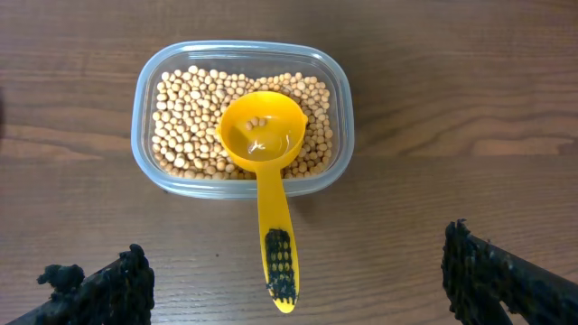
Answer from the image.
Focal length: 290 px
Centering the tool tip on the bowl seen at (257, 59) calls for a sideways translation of one inch left.
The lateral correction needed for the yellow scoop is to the left.
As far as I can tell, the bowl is nine inches from the camera.
